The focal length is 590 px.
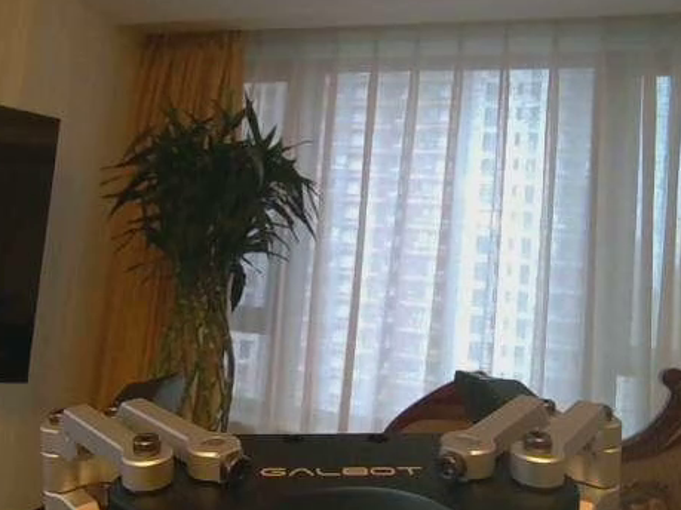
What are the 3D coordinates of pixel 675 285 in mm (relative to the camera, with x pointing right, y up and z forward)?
(1277, -116, 2342)

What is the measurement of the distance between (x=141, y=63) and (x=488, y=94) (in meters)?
1.603

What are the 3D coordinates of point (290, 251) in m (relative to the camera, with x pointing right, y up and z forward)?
(-0.235, 0.018, 2.658)

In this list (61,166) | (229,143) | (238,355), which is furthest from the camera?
(238,355)

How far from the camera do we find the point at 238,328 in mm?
2673

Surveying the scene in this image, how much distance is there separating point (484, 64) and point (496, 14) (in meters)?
0.294

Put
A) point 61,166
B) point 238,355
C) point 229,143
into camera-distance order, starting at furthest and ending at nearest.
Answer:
point 238,355 > point 61,166 > point 229,143

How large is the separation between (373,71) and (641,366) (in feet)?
5.386

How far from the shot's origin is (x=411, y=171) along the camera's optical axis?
2.571 metres

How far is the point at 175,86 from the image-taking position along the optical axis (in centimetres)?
265.9

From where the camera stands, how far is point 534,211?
2.461m

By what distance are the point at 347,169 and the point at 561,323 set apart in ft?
3.588

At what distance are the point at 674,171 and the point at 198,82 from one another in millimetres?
2032

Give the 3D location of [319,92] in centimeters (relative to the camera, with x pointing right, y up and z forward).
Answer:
(-10.1, 75.5, 270.6)

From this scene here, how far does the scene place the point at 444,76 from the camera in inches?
101.81

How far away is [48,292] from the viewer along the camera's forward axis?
225.4 centimetres

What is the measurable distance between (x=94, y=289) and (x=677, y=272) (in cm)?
239.9

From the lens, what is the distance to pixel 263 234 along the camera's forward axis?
2.066 m

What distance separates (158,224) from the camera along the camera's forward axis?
6.409 feet

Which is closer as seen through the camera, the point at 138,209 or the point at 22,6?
the point at 22,6

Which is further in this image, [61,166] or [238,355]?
[238,355]

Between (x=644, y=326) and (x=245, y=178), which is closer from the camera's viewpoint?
(x=245, y=178)

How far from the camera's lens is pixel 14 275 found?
5.995 ft
